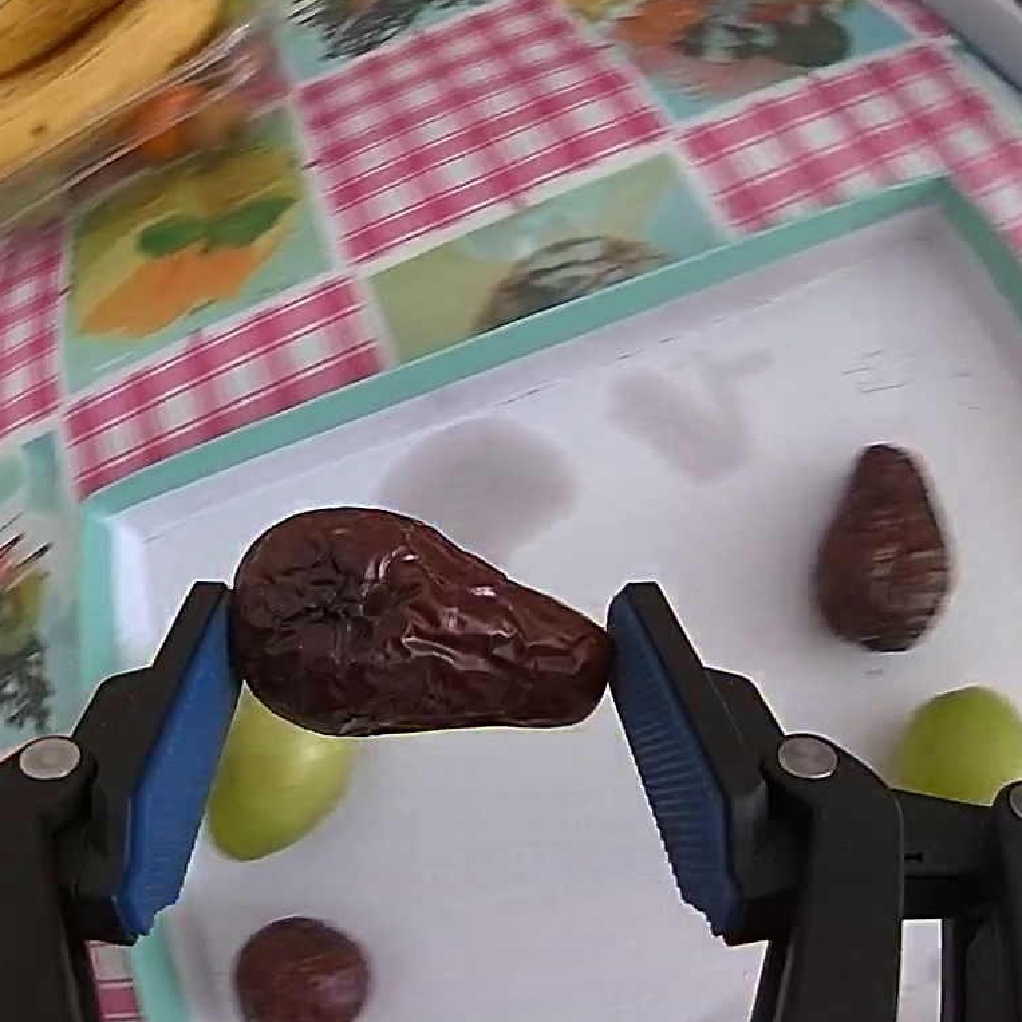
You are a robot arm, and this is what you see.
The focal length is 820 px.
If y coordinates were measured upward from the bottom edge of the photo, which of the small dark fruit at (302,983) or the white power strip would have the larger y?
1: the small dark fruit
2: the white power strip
2
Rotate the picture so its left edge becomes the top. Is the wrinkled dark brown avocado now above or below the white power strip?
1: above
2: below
1
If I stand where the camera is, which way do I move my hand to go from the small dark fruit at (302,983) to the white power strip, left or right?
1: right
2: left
1
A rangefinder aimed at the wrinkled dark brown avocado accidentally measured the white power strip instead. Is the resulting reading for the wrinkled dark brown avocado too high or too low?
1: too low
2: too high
2
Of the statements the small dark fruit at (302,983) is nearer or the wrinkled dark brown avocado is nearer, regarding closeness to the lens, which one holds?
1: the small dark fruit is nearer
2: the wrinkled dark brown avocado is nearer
2
